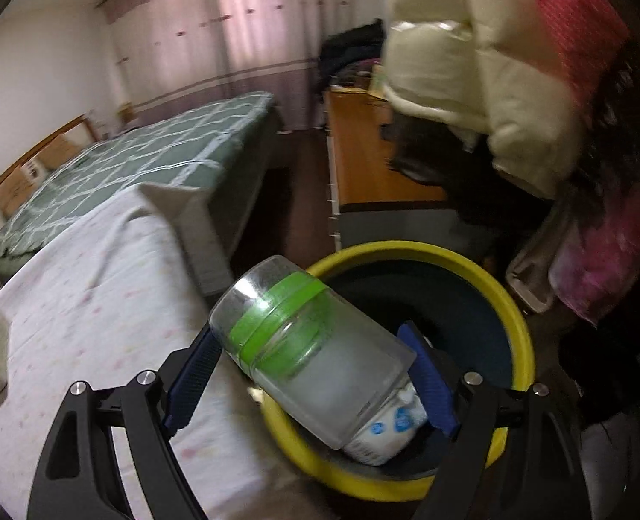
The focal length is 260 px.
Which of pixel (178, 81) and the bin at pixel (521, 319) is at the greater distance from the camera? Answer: Pixel (178, 81)
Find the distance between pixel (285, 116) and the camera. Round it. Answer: 243 centimetres
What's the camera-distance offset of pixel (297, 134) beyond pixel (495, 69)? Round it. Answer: 245 centimetres
